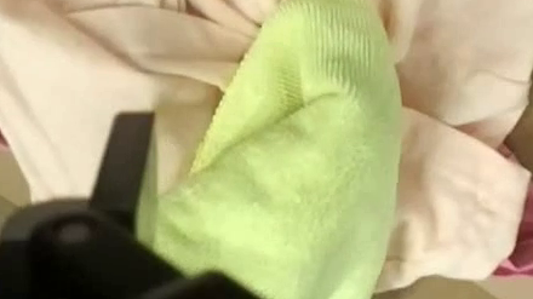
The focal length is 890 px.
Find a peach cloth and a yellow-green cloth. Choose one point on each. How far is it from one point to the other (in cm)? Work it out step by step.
Peach cloth: pixel (104, 10), depth ≈ 32.6 cm
Yellow-green cloth: pixel (276, 213), depth ≈ 29.4 cm
Offset across the image ≈ 9.1 cm
Depth offset = 32.6 − 29.4 = 3.2 cm
Total distance = √(offset across the image² + depth offset²) = √(9.1² + 3.2²) = 9.6 cm
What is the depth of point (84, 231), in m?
0.113
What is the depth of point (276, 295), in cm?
29.9
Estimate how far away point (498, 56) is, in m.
0.327
